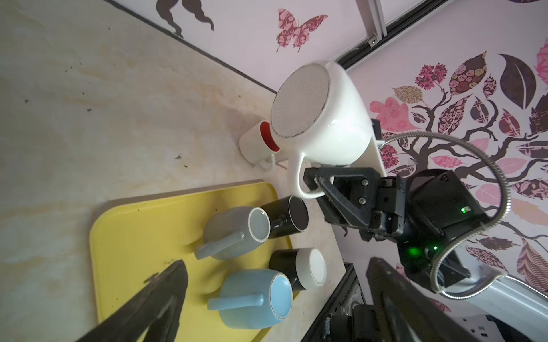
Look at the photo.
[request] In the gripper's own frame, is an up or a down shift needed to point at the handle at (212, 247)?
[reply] down
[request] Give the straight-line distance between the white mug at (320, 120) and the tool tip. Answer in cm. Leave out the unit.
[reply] 11.8
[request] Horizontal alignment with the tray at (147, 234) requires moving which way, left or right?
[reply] left
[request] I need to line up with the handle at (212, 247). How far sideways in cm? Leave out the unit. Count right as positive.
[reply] -9.6
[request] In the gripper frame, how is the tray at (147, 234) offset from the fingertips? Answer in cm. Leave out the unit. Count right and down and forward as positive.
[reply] [-18.6, 12.1, 14.1]
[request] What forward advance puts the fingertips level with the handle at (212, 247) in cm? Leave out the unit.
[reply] 14.2
